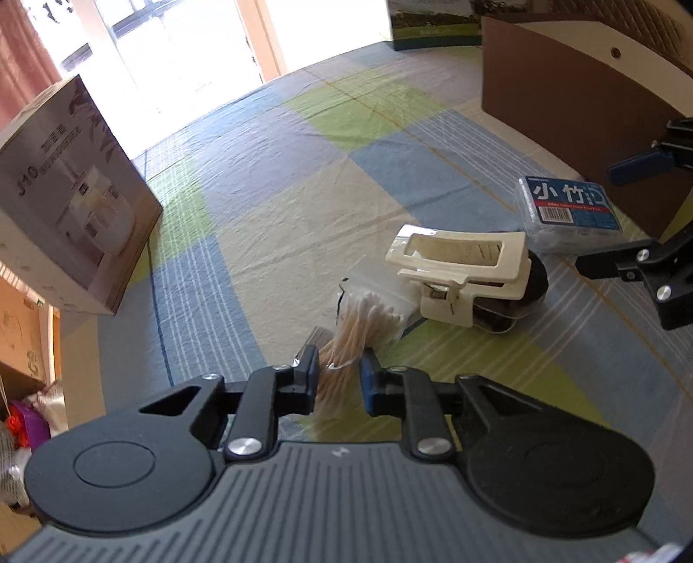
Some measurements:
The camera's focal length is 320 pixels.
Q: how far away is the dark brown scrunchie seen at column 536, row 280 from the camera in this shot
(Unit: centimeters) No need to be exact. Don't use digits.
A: Seventeen centimetres.
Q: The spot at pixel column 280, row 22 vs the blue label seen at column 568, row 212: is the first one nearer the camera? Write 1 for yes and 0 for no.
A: 0
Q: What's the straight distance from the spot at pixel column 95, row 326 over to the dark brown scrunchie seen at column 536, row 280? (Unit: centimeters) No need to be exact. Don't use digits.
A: Thirty-six centimetres.
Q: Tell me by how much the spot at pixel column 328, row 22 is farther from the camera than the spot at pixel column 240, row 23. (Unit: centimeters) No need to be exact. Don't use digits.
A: Nineteen centimetres.
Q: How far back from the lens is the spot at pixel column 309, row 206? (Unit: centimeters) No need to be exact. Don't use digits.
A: Twenty-seven centimetres.
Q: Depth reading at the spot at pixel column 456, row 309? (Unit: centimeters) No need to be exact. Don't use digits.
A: Seventeen centimetres.
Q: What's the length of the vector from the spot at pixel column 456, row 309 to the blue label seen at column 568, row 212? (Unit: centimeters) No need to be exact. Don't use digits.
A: Twelve centimetres.
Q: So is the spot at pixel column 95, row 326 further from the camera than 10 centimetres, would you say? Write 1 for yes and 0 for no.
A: 1
